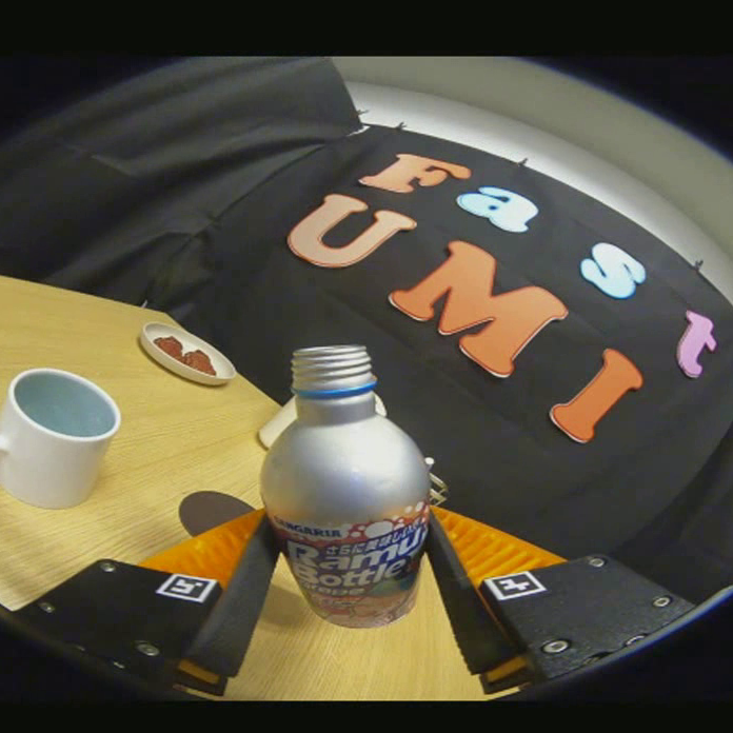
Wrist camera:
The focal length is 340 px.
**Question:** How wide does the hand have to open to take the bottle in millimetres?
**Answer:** 59 mm

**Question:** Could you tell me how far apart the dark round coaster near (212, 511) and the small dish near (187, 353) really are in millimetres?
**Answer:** 370 mm

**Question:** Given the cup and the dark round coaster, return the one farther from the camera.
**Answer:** the dark round coaster

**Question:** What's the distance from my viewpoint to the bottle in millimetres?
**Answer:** 101 mm

